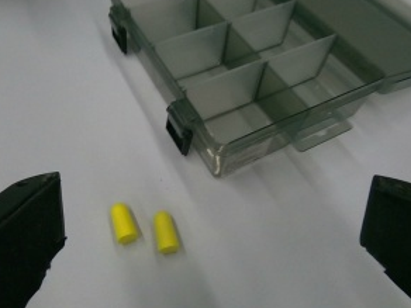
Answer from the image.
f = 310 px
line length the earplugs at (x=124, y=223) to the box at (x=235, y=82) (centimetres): 11.9
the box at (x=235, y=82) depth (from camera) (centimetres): 21.5
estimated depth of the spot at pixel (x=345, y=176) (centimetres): 21.8
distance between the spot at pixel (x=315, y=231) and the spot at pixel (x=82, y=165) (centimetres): 15.9
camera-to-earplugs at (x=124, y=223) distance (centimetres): 17.6
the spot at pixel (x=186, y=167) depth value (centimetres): 21.2
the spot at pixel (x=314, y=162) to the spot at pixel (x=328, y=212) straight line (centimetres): 3.8
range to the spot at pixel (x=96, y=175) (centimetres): 20.3
